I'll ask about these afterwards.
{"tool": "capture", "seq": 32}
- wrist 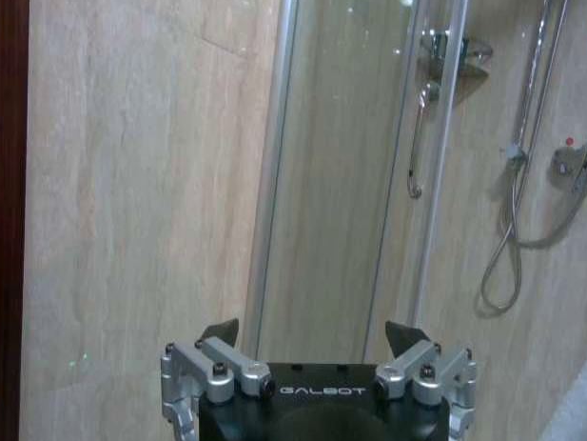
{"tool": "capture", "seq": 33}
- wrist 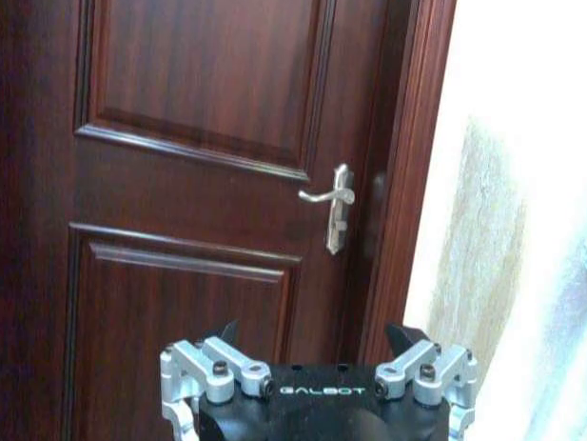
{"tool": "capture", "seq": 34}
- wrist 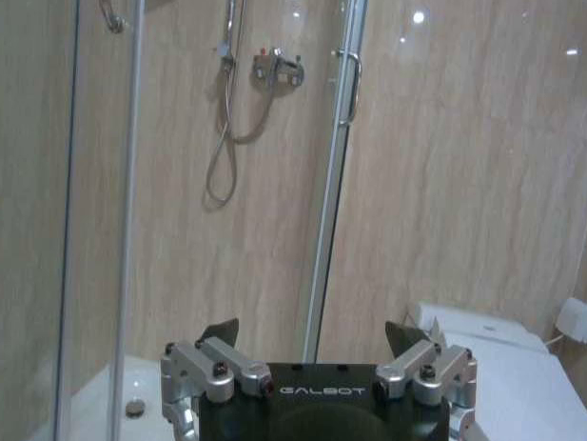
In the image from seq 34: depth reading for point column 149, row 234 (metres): 1.33
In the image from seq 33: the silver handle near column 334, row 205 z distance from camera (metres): 0.65
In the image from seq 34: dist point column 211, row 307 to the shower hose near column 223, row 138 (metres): 0.54
